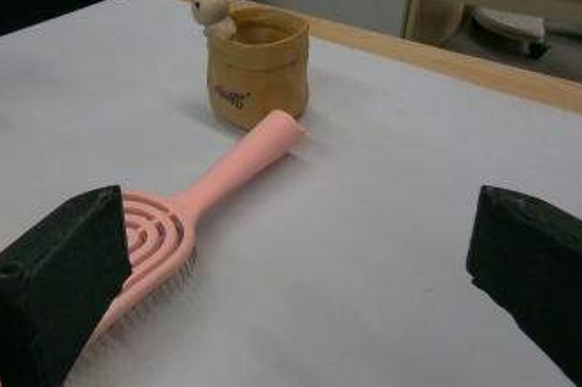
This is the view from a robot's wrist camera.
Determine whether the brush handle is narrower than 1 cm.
No.

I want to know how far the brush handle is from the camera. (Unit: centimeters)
26 cm.

